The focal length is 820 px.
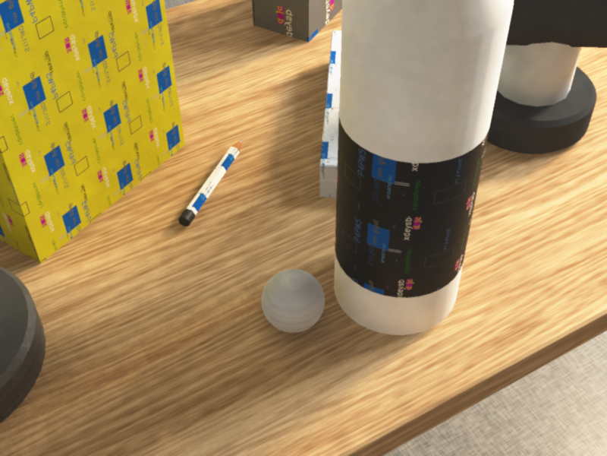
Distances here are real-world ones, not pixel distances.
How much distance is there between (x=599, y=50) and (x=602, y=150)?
0.504 feet

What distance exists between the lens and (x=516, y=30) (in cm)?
62.3

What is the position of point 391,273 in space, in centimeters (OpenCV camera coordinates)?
(5.6, 2.8, 51.7)

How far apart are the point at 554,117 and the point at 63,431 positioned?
1.457ft

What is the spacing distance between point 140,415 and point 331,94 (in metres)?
0.317

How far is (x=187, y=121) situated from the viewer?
28.58 inches

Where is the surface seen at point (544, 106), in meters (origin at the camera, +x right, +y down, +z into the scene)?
(0.199, -0.100, 0.680)

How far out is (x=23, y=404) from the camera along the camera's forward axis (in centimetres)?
52.5

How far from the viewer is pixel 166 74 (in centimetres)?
64.2

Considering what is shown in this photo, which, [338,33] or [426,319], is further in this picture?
[338,33]

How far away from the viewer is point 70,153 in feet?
1.925

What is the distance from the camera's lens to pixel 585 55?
0.793m

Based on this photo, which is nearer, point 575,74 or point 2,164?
point 2,164

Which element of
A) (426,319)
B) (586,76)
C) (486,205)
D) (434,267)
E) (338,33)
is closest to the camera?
(434,267)

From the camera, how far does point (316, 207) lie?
2.131 ft

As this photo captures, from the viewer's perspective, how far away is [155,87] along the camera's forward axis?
2.089 ft

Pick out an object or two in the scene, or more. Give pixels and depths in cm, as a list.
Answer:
- ball (293, 300): 53.4 cm
- pencil (209, 185): 65.4 cm
